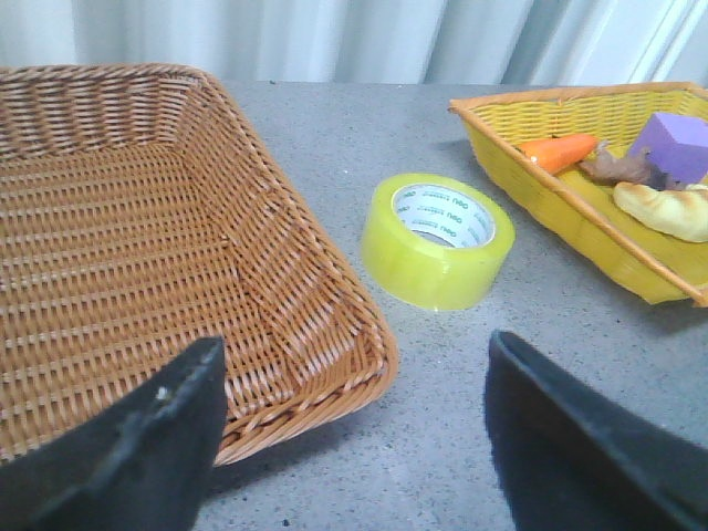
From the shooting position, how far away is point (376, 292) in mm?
396

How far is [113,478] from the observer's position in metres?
0.062

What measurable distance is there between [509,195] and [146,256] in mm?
330

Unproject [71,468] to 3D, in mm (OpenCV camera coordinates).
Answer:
(-32, 26, 63)

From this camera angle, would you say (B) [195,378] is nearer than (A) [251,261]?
Yes

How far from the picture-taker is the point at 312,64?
65.1 cm

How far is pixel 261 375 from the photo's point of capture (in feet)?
0.977

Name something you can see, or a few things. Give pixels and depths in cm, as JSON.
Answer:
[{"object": "purple block", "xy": [677, 144], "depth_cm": 56.5}]

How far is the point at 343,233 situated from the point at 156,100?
7.23 inches

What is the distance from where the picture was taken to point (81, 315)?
30.7 cm

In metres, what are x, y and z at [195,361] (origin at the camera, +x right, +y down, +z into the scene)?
(-0.028, 0.021, 0.096)

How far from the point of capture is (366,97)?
2.103ft

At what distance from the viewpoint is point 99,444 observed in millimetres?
69

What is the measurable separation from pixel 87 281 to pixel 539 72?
0.697m

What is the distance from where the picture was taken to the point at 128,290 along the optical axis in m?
0.327

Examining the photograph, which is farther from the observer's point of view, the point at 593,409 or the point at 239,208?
the point at 239,208

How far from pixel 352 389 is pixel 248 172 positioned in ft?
0.608

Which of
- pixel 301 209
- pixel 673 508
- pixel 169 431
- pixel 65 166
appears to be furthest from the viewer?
pixel 65 166
